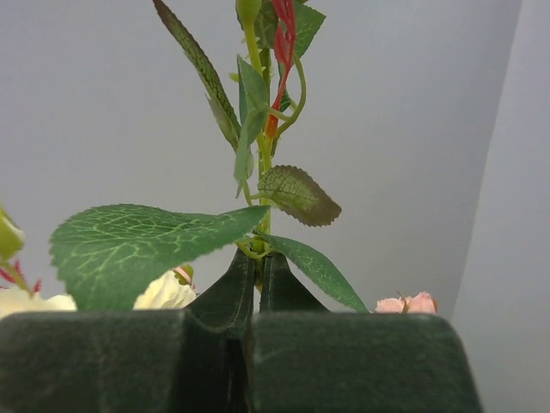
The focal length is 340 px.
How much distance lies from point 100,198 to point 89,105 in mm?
165

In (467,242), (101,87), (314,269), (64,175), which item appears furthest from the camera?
(467,242)

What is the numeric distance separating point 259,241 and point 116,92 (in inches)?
20.69

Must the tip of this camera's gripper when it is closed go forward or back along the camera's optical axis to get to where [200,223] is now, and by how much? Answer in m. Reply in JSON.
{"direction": "back", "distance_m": 0.050}

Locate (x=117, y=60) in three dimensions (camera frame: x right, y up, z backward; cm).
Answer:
(-25.2, 23.2, -52.6)

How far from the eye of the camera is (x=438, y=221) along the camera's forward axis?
24.74 inches

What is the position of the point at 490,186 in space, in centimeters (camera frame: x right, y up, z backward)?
(37.4, 3.9, -58.8)

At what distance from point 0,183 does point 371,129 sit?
2.195 ft

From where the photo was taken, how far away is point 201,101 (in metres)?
0.55

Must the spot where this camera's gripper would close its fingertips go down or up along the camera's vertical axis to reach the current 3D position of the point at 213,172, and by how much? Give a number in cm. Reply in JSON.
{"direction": "up", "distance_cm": 8.3}

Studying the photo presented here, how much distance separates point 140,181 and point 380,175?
42.7cm

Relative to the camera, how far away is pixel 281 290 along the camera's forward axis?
0.09 meters

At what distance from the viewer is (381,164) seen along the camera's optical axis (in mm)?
589

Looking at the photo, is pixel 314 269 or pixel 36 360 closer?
pixel 36 360

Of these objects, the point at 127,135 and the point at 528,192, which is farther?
the point at 127,135

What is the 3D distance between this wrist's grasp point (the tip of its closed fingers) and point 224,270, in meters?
0.54

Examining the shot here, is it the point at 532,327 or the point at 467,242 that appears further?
the point at 467,242

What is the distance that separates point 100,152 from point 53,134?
0.267 feet

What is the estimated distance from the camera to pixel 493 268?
1.885 feet

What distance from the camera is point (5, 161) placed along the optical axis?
1.934ft

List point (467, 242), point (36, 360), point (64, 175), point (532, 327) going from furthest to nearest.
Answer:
point (467, 242), point (64, 175), point (532, 327), point (36, 360)

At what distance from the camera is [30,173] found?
59.8 centimetres

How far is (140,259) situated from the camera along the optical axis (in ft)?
0.24

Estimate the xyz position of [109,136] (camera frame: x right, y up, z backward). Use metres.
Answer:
(-0.286, 0.123, -0.572)

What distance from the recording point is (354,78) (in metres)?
0.54

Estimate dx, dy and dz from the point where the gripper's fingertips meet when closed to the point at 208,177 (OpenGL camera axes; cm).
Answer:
(-11.7, 7.4, -45.1)

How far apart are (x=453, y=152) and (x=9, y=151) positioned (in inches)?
30.52
